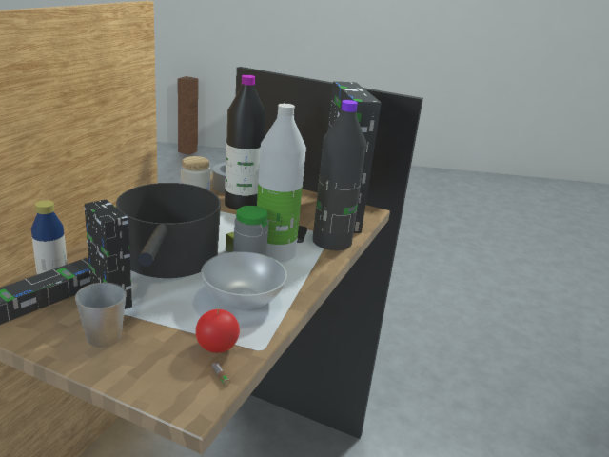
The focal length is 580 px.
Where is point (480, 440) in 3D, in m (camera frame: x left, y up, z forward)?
(-0.591, -0.714, 1.966)

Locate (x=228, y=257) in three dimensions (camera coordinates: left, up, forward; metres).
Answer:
(0.142, -0.054, 1.073)

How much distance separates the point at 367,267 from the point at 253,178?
1.590ft

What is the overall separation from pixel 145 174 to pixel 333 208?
0.730 m

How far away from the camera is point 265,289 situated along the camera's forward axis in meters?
1.057

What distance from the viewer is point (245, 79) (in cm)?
127.6

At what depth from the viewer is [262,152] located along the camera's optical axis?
1.095 m

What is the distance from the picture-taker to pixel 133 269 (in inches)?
42.72

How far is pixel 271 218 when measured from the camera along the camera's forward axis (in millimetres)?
1131

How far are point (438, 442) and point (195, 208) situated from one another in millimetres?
1246

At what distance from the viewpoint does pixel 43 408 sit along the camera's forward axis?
60.22 inches

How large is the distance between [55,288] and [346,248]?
0.593 m

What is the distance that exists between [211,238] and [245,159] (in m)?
0.289

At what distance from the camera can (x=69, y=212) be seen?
56.54 inches

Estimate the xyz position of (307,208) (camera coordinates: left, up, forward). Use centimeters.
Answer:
(-0.8, 4.8, 142.8)

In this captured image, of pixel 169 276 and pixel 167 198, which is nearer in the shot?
pixel 169 276

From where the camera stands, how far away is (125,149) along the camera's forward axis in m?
1.574

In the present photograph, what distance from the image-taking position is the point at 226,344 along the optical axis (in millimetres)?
870

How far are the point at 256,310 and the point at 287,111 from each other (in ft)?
1.211
